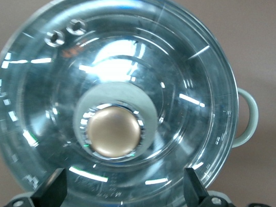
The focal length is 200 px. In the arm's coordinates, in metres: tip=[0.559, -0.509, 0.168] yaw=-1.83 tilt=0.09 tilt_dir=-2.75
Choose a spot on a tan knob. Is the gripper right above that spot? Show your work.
Tan knob: at (114, 132)
Going straight down, the gripper lands at: (125, 118)
Gap right in the image ≈ -0.007 m
Gap up in the image ≈ 0.041 m, after correcting for the viewing angle (in raw pixels, the point is below the landing spot)
Image right, in the arm's axes = (cos(yaw), sin(yaw)) = (cos(-1.83), sin(-1.83)) = (-0.256, -0.967)
Image up, in the arm's axes = (-sin(yaw), cos(yaw)) = (0.967, -0.256)
Move = gap right × image right + gap up × image up = -0.007 × (-0.256, -0.967) + 0.041 × (0.967, -0.256) = (0.041, -0.004) m
Target = tip + move = (0.559, -0.509) + (0.041, -0.004) = (0.600, -0.513) m
Distance to move = √(0.041² + (-0.004)²) = 0.041 m
Lined up (within 0.02 m)? 0.041 ≥ 0.02, so no
